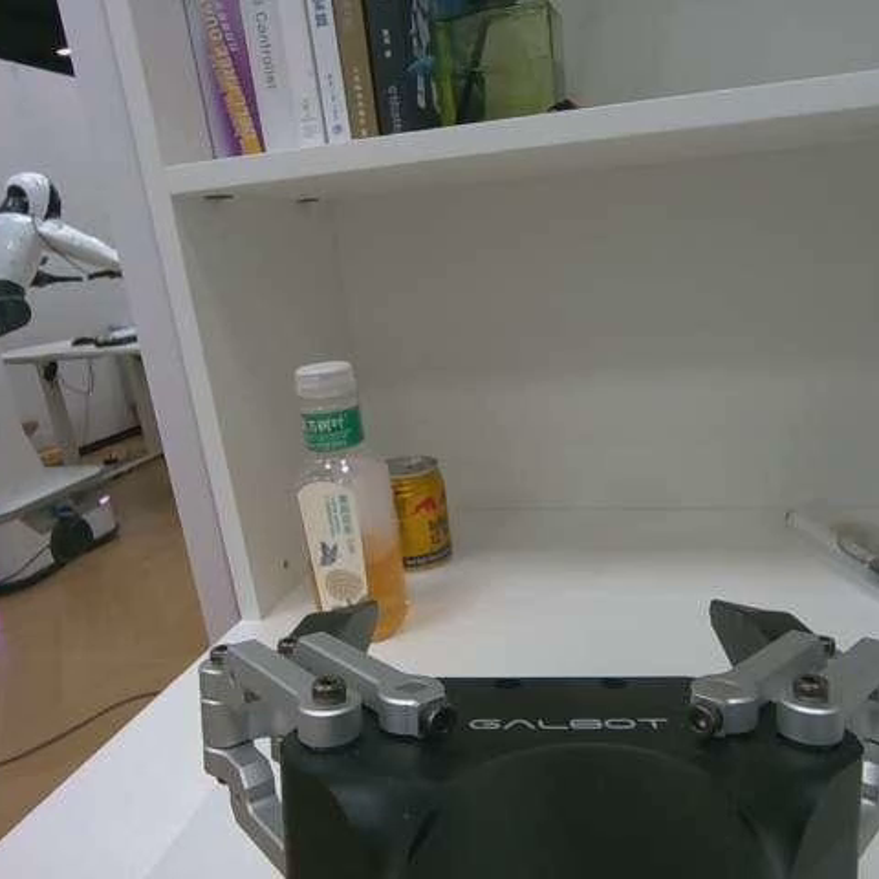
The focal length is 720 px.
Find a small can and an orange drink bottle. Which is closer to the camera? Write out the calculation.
Small can: pixel (416, 511), depth ≈ 61.6 cm
Orange drink bottle: pixel (339, 504), depth ≈ 49.6 cm
Comparison: 49.6 < 61.6
Closer: orange drink bottle
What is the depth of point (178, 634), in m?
2.082
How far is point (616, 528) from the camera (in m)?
0.686
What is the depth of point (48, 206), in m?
2.711
